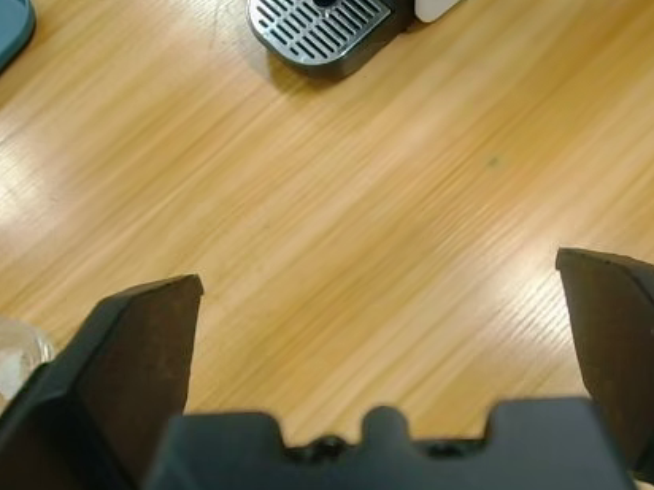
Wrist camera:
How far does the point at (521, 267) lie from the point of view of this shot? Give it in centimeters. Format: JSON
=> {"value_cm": 29.3}
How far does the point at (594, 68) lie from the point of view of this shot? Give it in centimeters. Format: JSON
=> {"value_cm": 33.2}
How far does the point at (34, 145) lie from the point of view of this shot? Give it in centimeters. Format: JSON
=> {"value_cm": 37.2}
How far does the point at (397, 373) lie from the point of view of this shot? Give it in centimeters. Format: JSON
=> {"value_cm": 28.2}
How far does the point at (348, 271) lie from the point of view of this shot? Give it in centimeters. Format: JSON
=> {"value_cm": 30.8}
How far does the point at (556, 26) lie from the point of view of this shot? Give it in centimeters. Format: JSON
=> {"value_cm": 34.8}
